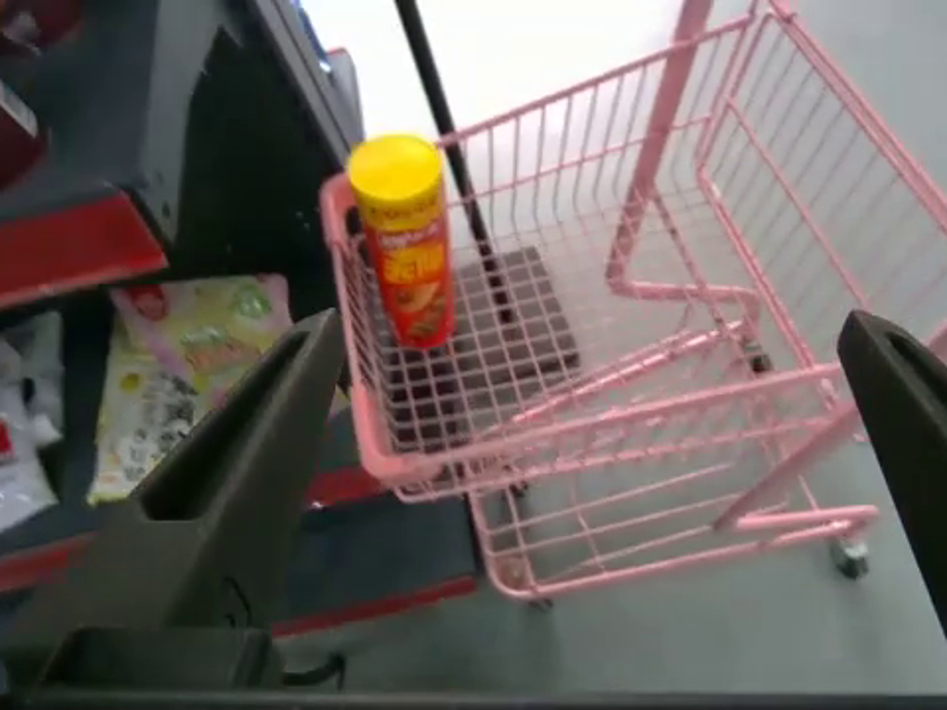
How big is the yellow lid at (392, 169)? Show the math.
True span ≈ 6.6 cm
Endpoints: (348, 169), (440, 169)
Apparent span = 440 - 348 = 92 px
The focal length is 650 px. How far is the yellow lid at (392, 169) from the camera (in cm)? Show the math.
Depth = focal length · true span / apparent span = 650 · 6.6 / 92 = 46.6 cm
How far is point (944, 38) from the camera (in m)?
1.665
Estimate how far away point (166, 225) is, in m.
0.341
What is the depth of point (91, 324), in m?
0.806
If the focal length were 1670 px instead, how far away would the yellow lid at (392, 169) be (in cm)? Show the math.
Depth = focal length · true span / apparent span = 1670 · 6.6 / 92 = 119.8 cm
